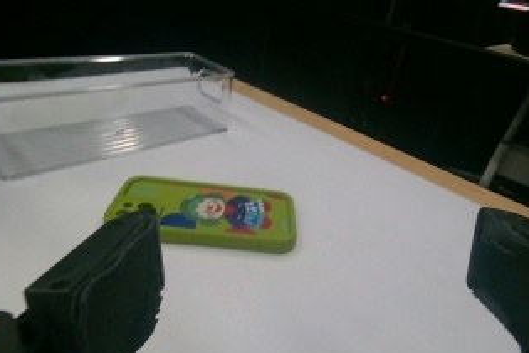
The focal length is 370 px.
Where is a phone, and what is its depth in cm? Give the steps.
Pixel: (222, 216)
Edge pixels: (111, 204), (294, 223)
Apparent size = √((294 - 111)² + (223 - 204)²) = 184 px
Physical size ≈ 15.0 cm
Distance = focal length × physical size / apparent size = 370 × 15.0 / 184 = 30.2 cm
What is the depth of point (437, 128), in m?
1.691
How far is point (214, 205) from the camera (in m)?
0.314
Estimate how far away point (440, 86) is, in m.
1.685
